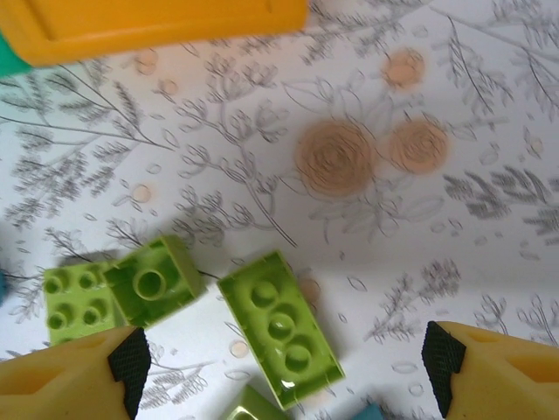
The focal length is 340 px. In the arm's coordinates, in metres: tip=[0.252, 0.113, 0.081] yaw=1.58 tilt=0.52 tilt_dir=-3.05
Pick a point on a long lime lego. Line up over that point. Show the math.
Long lime lego: pixel (279, 328)
Where the gripper would land: (291, 298)
Error right in the picture ≈ -0.005 m
Error up in the picture ≈ -0.013 m
Picture right, in the arm's axes = (cos(yaw), sin(yaw)) = (cos(1.58), sin(1.58)) = (-0.009, 1.000)
Picture up, in the arm's axes = (-sin(yaw), cos(yaw)) = (-1.000, -0.009)
Move = error right · picture right + error up · picture up = -0.005 · (-0.009, 1.000) + (-0.013) · (-1.000, -0.009) = (0.013, -0.005) m
New position = tip + move = (0.252, 0.113) + (0.013, -0.005) = (0.265, 0.108) m
Distance to move = √(0.013² + (-0.005)²) = 0.014 m
Lined up before the move (within 0.02 m)? 0.014 < 0.02, so yes
